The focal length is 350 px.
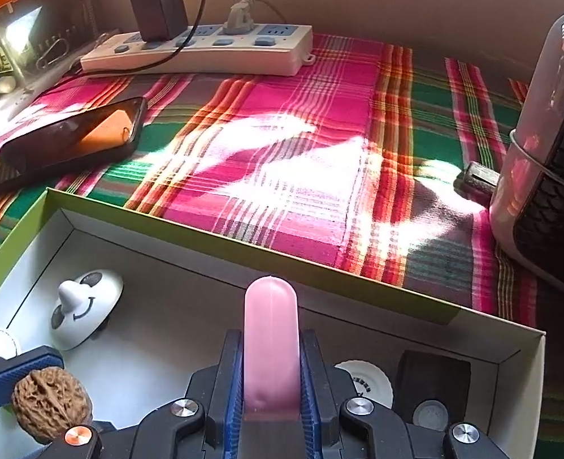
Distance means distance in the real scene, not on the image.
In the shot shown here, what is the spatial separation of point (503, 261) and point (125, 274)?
0.20 metres

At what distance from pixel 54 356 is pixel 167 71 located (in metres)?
0.29

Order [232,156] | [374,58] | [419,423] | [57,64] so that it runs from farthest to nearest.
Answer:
[57,64], [374,58], [232,156], [419,423]

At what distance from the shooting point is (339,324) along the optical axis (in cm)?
14.0

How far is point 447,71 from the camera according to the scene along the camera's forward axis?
0.30 metres

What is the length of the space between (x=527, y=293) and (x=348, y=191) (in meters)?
0.11

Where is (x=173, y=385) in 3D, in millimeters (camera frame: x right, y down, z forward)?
(-44, 63, 128)

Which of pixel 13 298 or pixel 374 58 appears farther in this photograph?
pixel 374 58

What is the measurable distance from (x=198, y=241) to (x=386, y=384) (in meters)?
0.09

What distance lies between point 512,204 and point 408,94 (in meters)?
0.16

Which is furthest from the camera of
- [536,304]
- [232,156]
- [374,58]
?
[374,58]

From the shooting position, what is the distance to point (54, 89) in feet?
1.11

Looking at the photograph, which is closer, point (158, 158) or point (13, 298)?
point (13, 298)

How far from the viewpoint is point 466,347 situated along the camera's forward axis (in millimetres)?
120

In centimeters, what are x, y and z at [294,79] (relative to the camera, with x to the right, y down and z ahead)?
(1.2, -12.9, 28.0)

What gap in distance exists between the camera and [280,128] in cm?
23.1

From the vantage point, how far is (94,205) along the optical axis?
5.89 inches

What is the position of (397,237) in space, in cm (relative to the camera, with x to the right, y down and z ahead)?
(5.9, 0.4, 17.1)

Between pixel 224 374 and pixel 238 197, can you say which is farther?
pixel 238 197

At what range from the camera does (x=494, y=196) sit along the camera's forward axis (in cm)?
15.6

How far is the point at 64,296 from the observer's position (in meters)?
0.13

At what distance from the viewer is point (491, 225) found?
6.22 inches

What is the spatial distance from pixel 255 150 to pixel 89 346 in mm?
150
